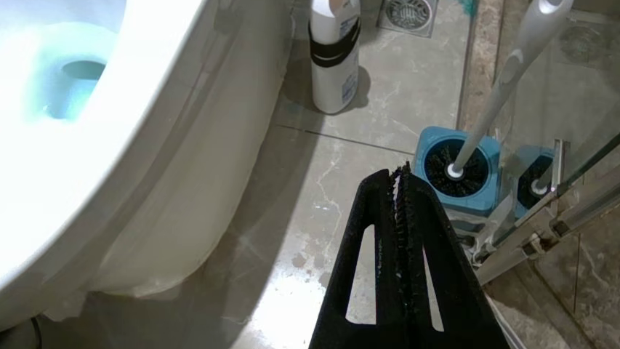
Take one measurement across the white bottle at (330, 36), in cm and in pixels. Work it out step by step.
Real span: about 6.5 cm
Edge pixels: (310, 36), (357, 36)
Span in the image = 357 - 310 = 47 px
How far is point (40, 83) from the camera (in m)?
0.521
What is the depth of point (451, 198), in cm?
55.2
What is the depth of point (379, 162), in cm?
74.9
